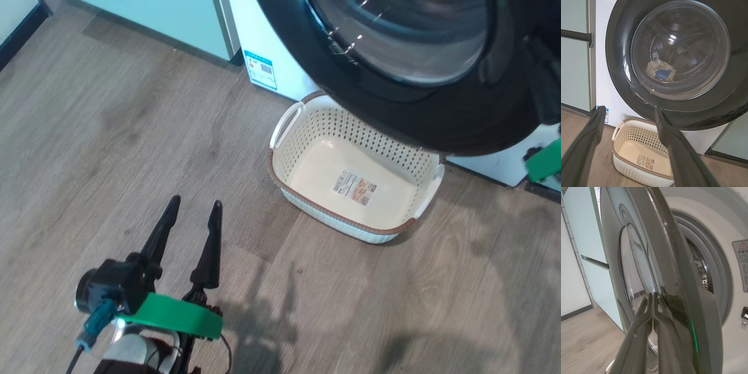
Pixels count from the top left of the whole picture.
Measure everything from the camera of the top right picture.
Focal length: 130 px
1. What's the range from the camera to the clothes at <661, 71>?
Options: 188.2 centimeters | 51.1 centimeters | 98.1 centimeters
51.1 centimeters
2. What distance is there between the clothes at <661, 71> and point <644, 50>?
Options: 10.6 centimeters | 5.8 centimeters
10.6 centimeters
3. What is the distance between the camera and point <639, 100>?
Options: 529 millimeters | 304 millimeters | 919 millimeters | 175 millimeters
529 millimeters
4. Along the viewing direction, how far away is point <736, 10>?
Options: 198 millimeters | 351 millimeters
351 millimeters
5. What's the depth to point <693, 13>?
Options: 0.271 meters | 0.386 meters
0.386 meters
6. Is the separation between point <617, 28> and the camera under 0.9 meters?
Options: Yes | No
Yes
